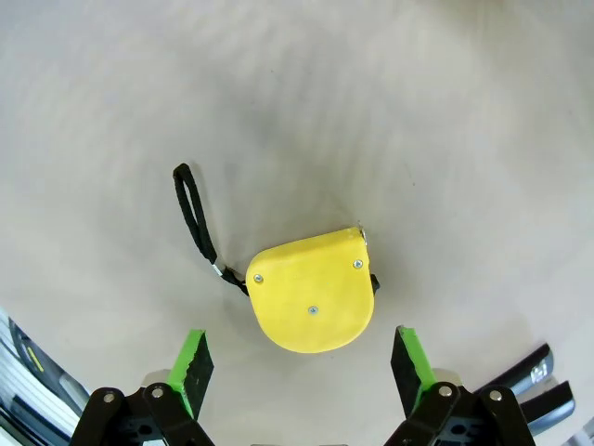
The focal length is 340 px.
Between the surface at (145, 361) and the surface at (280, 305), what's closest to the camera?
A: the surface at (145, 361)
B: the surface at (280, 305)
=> B
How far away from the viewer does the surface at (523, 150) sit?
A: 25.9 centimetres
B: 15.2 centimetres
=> B
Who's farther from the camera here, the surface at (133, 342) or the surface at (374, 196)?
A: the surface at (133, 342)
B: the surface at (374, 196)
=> A
